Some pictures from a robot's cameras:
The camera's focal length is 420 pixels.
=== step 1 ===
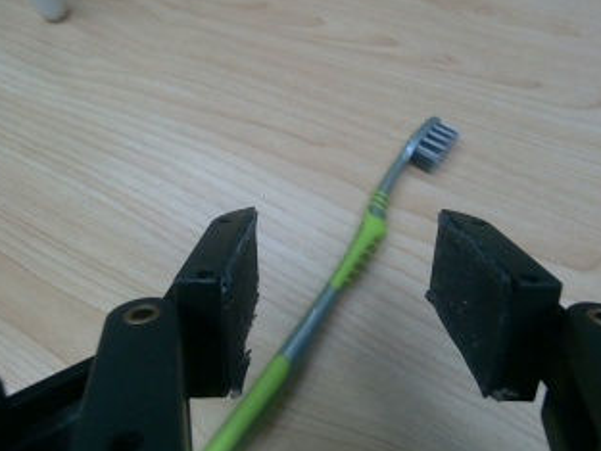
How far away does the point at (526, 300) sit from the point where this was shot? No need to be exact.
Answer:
Its depth is about 0.07 metres.
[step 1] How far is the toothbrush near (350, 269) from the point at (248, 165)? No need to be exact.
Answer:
Best guess: 0.08 metres.
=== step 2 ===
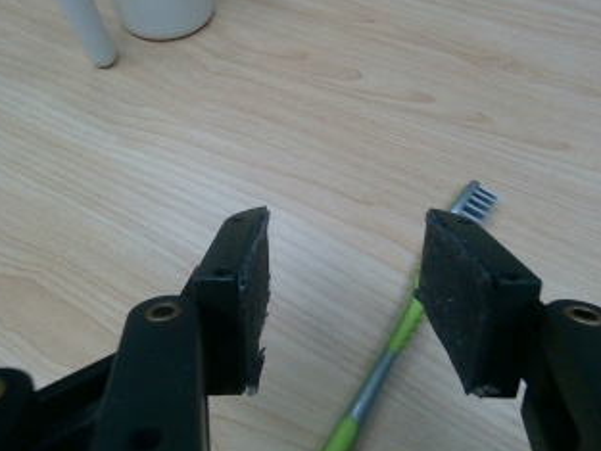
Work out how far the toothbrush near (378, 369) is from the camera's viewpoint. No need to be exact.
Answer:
Maybe 0.17 metres.
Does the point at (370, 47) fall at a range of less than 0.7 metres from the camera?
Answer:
yes
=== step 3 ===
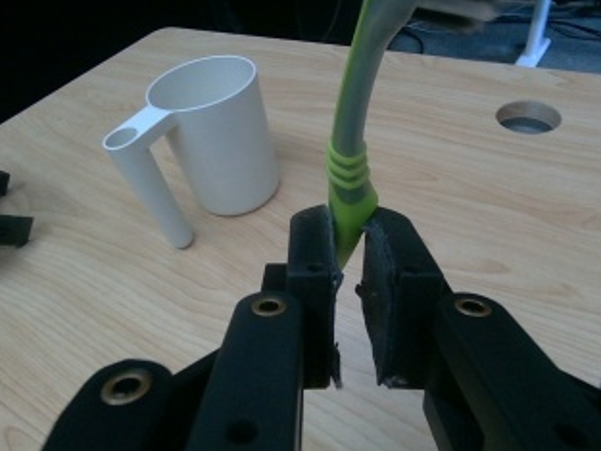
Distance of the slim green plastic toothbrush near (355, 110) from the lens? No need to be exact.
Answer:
It's roughly 0.09 metres from the lens.
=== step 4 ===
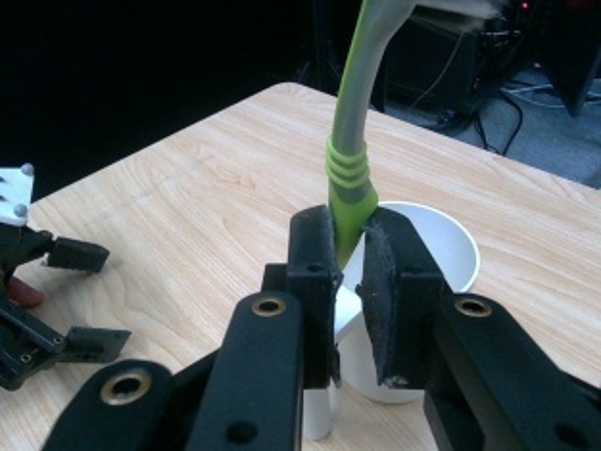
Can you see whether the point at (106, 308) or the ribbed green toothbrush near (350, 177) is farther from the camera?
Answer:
The point at (106, 308), by depth.
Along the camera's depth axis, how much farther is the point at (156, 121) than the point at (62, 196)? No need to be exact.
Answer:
Approximately 0.66 metres.
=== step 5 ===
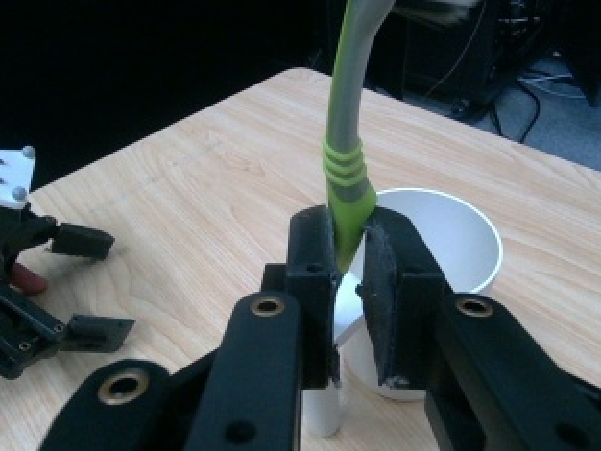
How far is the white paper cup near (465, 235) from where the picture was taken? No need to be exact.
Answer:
That's 0.21 metres.
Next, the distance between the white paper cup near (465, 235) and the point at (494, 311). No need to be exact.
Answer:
Straight line: 0.15 metres.
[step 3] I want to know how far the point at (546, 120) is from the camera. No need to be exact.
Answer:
0.36 metres from the camera.
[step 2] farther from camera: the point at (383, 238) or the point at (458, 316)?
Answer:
The point at (383, 238).
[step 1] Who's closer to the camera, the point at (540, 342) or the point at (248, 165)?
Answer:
It's the point at (540, 342).
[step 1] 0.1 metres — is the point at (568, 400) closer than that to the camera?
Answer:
yes
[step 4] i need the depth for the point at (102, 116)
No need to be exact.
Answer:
Its depth is about 0.97 metres.
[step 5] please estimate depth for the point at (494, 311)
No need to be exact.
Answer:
Around 0.07 metres.
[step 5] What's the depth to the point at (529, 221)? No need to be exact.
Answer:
About 0.33 metres from the camera.
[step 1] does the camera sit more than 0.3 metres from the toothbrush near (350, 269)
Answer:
no
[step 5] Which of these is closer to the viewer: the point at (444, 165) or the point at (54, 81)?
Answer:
The point at (444, 165) is closer to the camera.
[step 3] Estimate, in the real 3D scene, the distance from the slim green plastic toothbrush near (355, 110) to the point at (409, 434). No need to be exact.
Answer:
About 0.17 metres apart.
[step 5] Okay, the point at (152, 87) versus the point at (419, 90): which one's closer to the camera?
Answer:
The point at (152, 87) is in front.
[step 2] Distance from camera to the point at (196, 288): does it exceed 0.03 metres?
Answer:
yes
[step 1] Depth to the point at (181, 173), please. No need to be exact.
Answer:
0.20 metres, roughly.
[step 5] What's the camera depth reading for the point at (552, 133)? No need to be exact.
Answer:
The camera is 1.45 metres from the point at (552, 133).
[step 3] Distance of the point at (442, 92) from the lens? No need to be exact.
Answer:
0.39 metres from the camera.
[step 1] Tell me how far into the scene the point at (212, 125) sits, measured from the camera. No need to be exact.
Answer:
It's 0.22 metres away.
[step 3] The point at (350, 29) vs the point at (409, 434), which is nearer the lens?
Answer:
That would be the point at (409, 434).
